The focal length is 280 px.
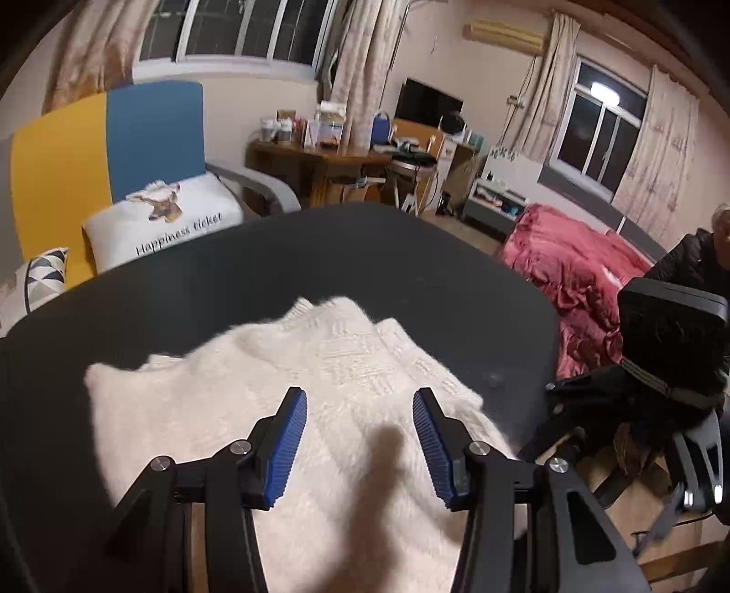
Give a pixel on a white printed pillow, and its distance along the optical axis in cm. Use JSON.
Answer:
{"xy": [169, 224], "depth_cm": 62.0}

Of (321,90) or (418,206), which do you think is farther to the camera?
(418,206)

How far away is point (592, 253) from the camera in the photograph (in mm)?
885

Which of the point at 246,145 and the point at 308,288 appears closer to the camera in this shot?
the point at 308,288

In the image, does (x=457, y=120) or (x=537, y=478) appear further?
(x=457, y=120)

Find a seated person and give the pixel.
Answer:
(703, 260)

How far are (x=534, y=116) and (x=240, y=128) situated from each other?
8.386 ft

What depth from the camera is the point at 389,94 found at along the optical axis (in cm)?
165.7

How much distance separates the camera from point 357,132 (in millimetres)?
1421

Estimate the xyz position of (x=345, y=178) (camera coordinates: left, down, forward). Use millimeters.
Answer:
(65, -677, 1246)

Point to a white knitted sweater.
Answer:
(256,411)

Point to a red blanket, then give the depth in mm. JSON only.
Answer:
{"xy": [575, 269], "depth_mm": 707}

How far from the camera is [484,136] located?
2.19 m

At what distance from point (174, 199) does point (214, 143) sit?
0.63 m

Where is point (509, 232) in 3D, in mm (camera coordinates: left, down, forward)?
(-1358, -766, 2186)

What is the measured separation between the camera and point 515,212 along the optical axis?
84.55 inches

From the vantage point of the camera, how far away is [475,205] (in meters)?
2.32

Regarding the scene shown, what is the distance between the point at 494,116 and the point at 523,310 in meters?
2.76

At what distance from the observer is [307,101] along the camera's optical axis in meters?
1.26

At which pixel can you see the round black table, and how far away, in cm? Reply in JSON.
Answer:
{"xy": [320, 256], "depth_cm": 42.0}

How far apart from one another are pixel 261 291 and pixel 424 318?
0.21 m

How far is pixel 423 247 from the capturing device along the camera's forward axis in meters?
0.52
